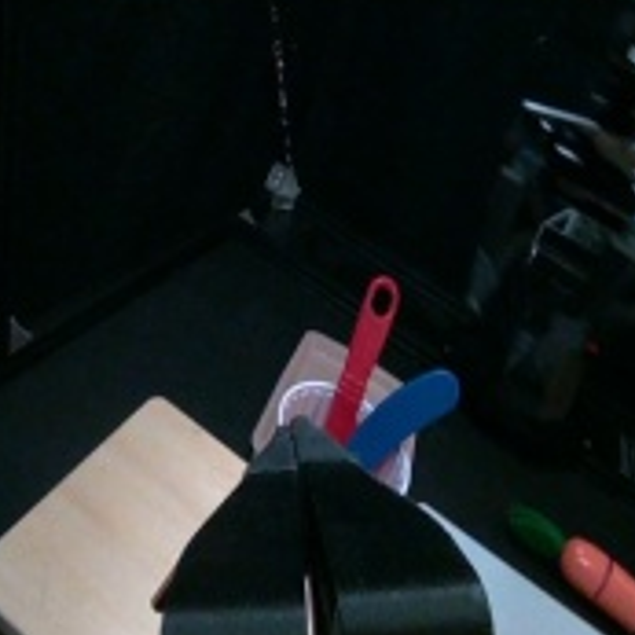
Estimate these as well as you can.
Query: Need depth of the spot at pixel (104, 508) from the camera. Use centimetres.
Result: approximately 27.9 centimetres
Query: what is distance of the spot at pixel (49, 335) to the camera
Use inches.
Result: approximately 20.7 inches
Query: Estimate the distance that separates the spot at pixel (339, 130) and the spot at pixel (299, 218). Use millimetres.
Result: approximately 136 millimetres
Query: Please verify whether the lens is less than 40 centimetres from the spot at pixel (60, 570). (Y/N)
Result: Y
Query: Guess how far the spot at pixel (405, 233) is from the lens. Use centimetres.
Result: approximately 100.4 centimetres
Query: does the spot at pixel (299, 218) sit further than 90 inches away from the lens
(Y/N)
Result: N
